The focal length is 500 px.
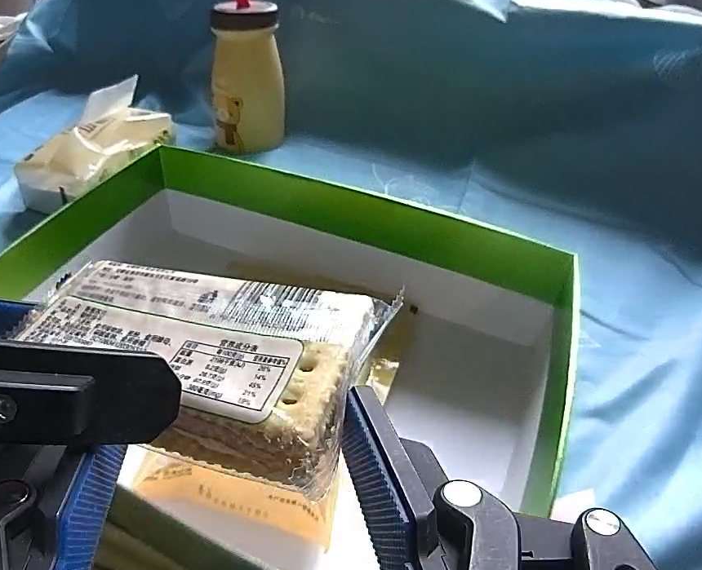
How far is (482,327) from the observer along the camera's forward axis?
300 mm

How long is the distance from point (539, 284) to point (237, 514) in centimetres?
19.4

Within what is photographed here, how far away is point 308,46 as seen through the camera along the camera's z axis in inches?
19.53

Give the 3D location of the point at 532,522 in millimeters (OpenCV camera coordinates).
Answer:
(35, 42, 81)

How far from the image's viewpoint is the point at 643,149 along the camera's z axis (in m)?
0.413

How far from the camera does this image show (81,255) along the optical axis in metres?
0.273

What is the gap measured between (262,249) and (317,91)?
0.809 ft

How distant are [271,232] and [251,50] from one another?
193 millimetres

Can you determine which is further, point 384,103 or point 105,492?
point 384,103

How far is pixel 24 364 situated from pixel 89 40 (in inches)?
27.98

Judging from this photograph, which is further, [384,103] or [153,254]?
[384,103]

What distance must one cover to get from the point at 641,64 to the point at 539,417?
0.393 meters

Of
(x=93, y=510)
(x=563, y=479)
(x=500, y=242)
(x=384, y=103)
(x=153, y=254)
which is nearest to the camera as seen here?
(x=93, y=510)

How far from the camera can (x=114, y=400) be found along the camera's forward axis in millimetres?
87

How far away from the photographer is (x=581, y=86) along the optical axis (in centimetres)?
42.8

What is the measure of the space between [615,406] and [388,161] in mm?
292

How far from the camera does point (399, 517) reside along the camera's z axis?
8.0 cm

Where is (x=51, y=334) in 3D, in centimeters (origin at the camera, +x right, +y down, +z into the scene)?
(-8.7, 1.6, 12.9)

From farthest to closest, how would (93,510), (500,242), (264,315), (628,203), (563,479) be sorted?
(628,203) > (500,242) > (563,479) > (264,315) > (93,510)

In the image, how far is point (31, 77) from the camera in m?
0.589

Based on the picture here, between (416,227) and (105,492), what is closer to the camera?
(105,492)

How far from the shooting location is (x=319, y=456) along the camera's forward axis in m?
0.108

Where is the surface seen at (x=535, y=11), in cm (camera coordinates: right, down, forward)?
(19.6, -26.0, 42.2)
